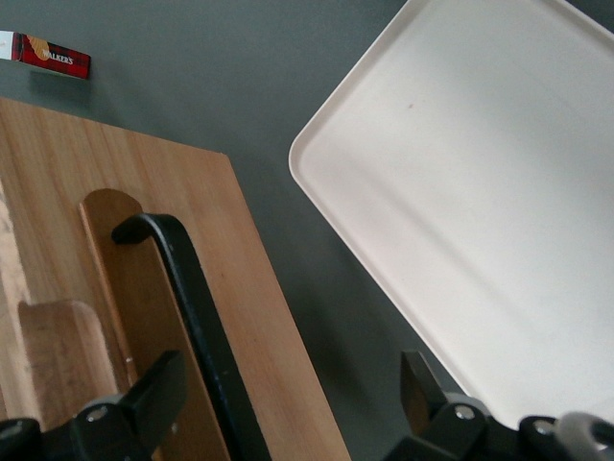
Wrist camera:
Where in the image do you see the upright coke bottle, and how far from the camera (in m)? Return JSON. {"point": null, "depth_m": null}
